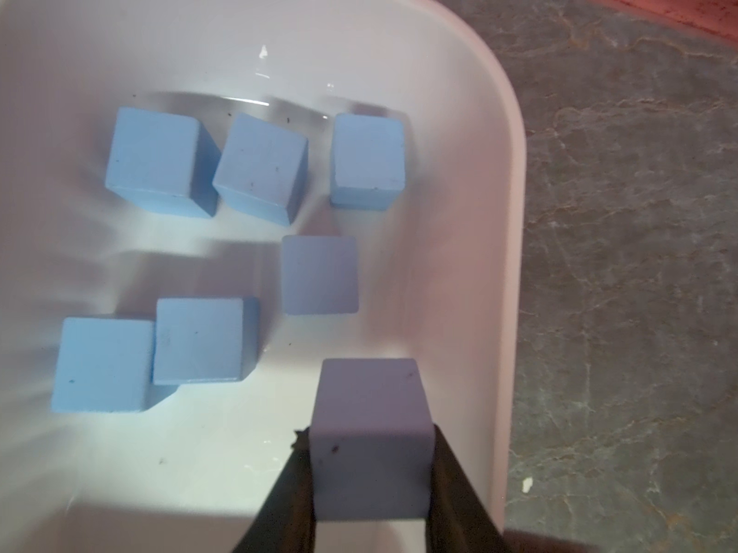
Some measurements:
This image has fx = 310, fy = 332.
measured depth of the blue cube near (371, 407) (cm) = 8.3
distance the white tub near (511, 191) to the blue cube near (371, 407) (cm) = 7.7
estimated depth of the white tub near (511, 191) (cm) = 10.3
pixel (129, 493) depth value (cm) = 12.9
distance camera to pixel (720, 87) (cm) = 21.7
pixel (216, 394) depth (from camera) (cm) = 13.8
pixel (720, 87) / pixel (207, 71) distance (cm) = 32.9
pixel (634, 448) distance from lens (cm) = 18.0
